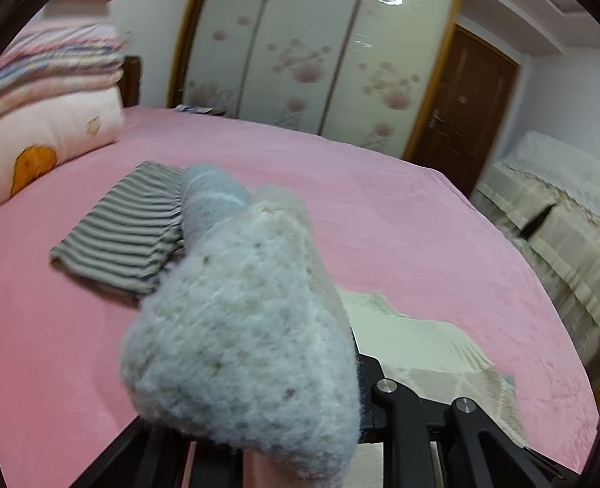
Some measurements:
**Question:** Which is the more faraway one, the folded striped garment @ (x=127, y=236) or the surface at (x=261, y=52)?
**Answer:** The farther one is the surface at (x=261, y=52).

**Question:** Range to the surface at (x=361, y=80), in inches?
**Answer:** Somewhere near 67.7 in.

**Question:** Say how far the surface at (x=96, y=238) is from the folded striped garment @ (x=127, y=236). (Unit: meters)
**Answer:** About 0.058 m.

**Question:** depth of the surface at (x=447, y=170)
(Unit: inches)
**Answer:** Depth: 99.7 in.

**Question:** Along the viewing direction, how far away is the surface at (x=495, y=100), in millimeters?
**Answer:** About 1973 mm from the camera.

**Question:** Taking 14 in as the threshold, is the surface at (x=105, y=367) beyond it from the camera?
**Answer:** No.

